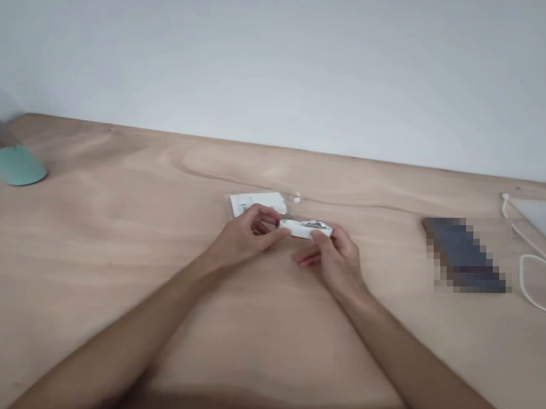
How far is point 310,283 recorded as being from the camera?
0.386 m

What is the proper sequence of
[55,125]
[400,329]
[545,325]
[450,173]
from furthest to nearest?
[450,173], [55,125], [545,325], [400,329]

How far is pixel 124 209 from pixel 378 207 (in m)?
0.465

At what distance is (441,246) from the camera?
0.467 meters

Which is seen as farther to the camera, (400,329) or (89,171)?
(89,171)

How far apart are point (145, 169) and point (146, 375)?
415 mm

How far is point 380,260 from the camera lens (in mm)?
433

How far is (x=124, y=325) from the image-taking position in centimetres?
25.2

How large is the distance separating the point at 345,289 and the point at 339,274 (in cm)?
2.4

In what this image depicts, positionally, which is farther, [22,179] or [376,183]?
[376,183]

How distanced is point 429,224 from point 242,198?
345 millimetres

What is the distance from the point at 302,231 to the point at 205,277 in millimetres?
157

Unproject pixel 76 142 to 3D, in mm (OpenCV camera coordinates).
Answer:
(-419, -176, 504)

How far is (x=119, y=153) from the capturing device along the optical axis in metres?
0.503

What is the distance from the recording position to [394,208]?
1.696ft

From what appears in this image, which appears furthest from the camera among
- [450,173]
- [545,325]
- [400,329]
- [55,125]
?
[450,173]

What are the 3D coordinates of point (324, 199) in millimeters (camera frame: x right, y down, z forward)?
(97, -12, 501)

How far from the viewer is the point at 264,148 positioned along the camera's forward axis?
609mm

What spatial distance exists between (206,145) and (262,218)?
0.317 meters

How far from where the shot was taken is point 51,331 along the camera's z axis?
281 millimetres

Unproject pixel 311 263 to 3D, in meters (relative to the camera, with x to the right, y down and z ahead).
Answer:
(0.055, 0.114, 0.382)

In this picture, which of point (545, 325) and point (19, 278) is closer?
point (19, 278)

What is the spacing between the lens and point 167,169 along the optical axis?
499mm
